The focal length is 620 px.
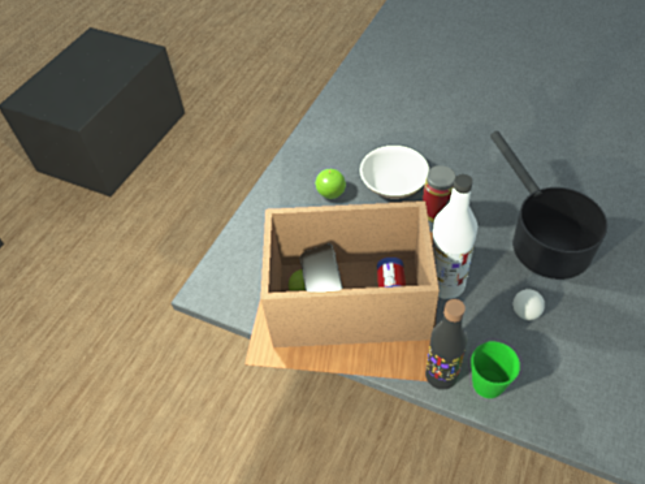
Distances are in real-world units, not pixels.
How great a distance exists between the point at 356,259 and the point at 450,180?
0.826 ft

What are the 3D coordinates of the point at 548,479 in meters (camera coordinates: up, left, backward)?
(-0.618, -0.588, -1.609)

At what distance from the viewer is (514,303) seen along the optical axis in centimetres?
117.6

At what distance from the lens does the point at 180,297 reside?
1.27m

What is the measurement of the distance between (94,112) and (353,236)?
127.8cm

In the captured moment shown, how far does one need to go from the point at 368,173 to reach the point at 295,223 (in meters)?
0.30

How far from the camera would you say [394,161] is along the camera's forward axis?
1449 millimetres

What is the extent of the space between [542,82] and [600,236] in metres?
0.56

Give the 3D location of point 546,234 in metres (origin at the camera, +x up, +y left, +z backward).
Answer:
(0.015, -0.478, -1.308)

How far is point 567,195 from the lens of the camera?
127.6 centimetres

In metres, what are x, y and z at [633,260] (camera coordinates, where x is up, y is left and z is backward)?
(-0.039, -0.642, -1.259)

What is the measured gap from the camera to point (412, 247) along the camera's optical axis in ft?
4.13

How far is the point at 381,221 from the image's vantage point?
1193 millimetres

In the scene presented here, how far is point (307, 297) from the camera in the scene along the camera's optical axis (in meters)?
1.05

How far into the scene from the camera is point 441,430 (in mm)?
1707

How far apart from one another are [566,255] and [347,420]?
83.6cm

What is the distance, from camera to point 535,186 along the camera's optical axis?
127.1 cm

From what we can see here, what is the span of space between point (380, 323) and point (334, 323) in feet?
0.27
